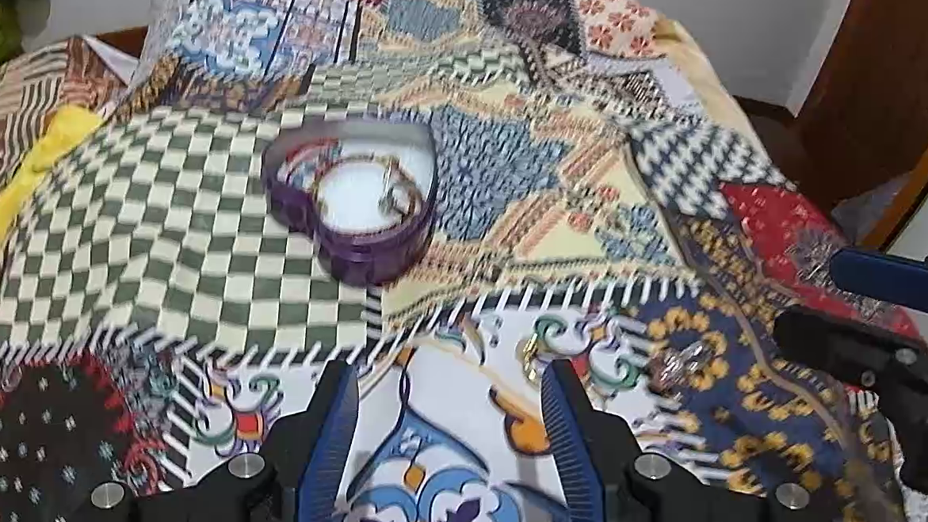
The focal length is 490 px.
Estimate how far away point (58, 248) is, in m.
0.220
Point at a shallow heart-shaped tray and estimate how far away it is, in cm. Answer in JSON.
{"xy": [372, 257], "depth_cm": 23.9}
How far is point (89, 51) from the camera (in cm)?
67.8
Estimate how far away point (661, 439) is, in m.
0.159
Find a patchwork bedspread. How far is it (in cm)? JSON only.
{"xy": [615, 217], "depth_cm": 25.9}
